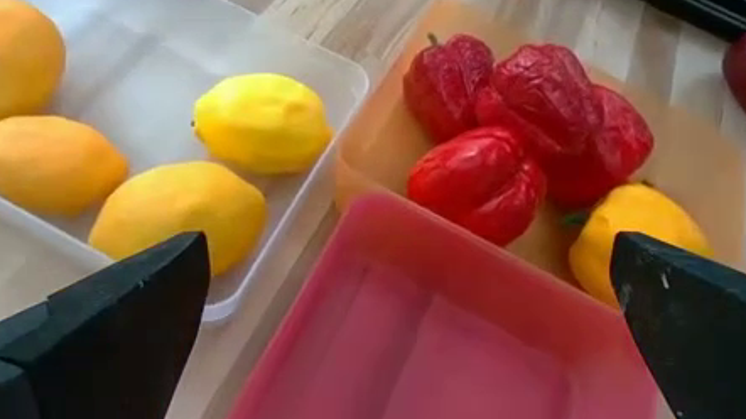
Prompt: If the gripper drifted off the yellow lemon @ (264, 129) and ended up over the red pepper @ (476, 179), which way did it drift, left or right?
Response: Right

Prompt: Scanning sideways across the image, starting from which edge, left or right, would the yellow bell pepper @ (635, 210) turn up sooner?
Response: Right

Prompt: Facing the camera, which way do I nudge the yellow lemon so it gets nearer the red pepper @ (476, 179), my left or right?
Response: Left

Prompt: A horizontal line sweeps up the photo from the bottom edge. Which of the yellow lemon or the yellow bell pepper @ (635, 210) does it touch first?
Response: The yellow bell pepper

